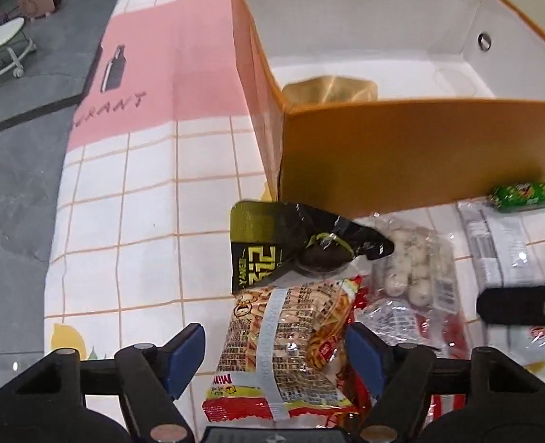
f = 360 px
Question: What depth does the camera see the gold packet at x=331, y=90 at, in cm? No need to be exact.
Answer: 29cm

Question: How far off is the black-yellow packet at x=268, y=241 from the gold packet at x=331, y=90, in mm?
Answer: 166mm

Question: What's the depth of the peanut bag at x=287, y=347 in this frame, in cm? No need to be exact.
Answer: 16cm

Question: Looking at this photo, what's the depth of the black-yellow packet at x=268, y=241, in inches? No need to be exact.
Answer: 8in

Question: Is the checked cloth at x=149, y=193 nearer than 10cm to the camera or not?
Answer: No

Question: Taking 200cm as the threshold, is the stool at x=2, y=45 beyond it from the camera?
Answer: No

